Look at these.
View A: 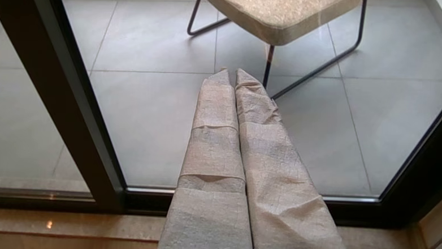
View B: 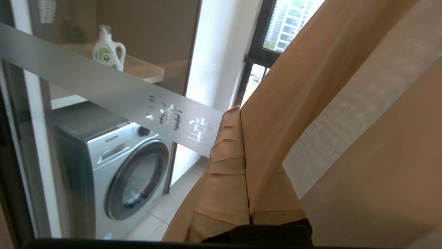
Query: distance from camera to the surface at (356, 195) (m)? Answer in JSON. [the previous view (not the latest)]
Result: {"answer_m": 1.29}
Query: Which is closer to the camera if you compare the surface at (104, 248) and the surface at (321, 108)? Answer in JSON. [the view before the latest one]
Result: {"answer": "surface at (104, 248)"}
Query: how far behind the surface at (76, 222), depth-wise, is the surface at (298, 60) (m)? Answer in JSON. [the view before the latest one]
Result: {"answer_m": 0.45}
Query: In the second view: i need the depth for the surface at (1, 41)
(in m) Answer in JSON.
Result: {"answer_m": 0.45}
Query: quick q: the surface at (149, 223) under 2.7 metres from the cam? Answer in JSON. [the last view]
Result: {"answer": true}
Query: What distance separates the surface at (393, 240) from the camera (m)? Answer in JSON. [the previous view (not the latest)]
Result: {"answer_m": 1.24}
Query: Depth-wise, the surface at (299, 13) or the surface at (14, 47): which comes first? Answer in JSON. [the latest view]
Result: {"answer": "surface at (14, 47)"}
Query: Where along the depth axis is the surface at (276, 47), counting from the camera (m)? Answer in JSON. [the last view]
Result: {"answer_m": 1.71}
